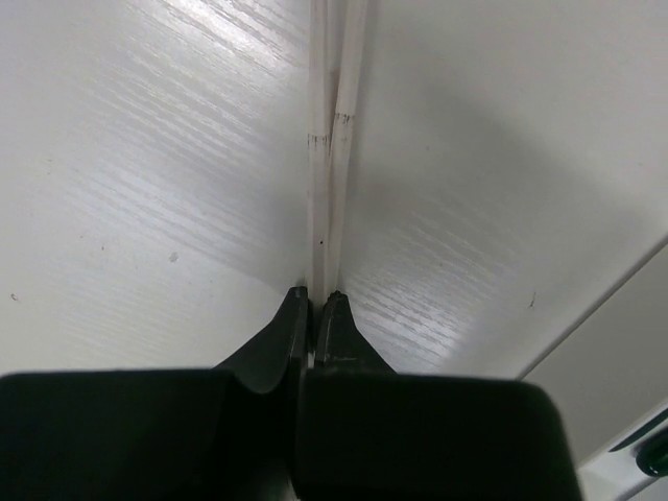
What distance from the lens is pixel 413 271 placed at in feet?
0.48

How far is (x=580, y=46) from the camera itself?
4.42 inches

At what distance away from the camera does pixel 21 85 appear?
0.12m

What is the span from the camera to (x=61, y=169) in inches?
5.02

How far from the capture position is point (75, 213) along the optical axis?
5.30 inches

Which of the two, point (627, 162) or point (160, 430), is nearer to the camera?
point (160, 430)

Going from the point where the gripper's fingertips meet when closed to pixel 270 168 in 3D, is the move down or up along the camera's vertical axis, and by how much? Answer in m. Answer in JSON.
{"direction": "up", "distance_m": 0.043}

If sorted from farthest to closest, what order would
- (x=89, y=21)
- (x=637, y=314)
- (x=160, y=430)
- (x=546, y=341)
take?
(x=546, y=341) > (x=637, y=314) > (x=89, y=21) > (x=160, y=430)

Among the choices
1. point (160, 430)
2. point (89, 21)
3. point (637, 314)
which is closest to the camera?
point (160, 430)

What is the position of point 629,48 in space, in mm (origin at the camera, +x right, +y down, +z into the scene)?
(82, -57, 112)

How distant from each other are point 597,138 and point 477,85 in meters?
0.04

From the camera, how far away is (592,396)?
13.7 cm

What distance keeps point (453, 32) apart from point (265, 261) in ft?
0.30

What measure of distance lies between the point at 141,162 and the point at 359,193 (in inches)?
2.71

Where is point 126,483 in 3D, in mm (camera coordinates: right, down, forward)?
(-15, 16, 29)

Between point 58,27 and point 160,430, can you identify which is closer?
point 160,430

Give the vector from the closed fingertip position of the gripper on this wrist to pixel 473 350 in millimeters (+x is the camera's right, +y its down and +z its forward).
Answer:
(62, 22, 14)

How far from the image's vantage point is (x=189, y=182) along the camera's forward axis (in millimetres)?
130

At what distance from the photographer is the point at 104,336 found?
6.24 inches

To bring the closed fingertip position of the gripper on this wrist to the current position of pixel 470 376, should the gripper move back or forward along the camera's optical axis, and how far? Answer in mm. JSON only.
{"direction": "forward", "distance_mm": 19}

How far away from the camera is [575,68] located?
115 mm

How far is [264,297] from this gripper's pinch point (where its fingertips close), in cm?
2.0

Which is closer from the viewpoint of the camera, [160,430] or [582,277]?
[160,430]

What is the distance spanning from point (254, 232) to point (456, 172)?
0.07m

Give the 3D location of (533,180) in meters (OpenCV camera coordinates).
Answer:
(0.064, -0.024, 0.130)

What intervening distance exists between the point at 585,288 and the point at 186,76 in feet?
0.50
